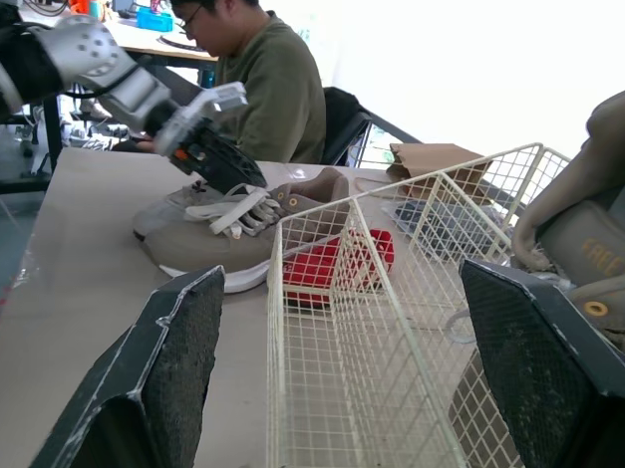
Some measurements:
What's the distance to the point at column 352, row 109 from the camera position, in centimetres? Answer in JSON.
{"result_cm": 103.1}
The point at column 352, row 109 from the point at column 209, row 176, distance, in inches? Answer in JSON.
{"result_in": 27.7}
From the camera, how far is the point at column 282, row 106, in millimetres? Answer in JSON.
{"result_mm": 887}
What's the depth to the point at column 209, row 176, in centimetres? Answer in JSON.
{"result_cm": 42.0}
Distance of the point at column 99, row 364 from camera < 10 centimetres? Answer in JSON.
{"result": true}
